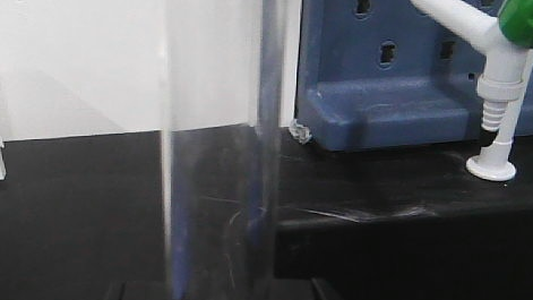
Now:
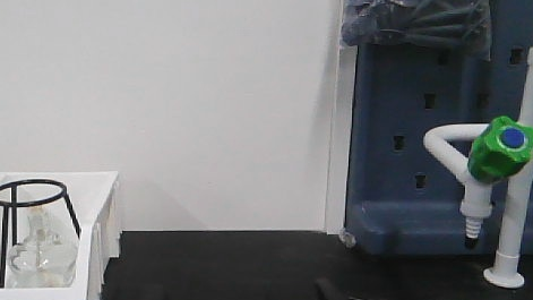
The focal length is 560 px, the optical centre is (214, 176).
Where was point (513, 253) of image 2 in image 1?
[507, 138]
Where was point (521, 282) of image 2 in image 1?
[512, 172]
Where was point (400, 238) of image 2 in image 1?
[367, 128]
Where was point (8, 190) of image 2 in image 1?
out of view
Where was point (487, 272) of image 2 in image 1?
[470, 162]
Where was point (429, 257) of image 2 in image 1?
[400, 148]
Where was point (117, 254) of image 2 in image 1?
[0, 175]
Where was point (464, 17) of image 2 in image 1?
out of view
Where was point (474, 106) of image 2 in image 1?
out of view
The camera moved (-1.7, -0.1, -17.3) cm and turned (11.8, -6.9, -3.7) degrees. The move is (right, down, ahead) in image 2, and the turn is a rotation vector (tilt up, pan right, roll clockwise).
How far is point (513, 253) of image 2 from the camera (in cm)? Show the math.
In image 1: (507, 138)
Lens distortion: small
With the camera's turn undone = (507, 138) rotated by (-11.8, 6.9, 3.7) degrees = (601, 279)
Shift in x = 601 − 513 = 88 px
Pixels from centre = 601 − 214 = 387 px
Depth = (focal length × move right − pixels from centre × move ahead) ÷ shift = (560 × (-1.7) − 387 × (-17.3)) ÷ 88 = (-952 − (-6695.1)) ÷ 88 = 5743.1 ÷ 88 = 65.3 cm
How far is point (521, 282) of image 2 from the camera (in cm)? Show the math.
In image 1: (512, 172)
Lens distortion: small
With the camera's turn undone = (512, 172) rotated by (-11.8, 6.9, 3.7) degrees = (610, 317)
Shift in x = 610 − 521 = 89 px
Pixels from centre = 610 − 214 = 396 px
Depth = (focal length × move right − pixels from centre × move ahead) ÷ shift = (560 × (-1.7) − 396 × (-17.3)) ÷ 89 = (-952 − (-6850.8)) ÷ 89 = 5898.8 ÷ 89 = 66.3 cm
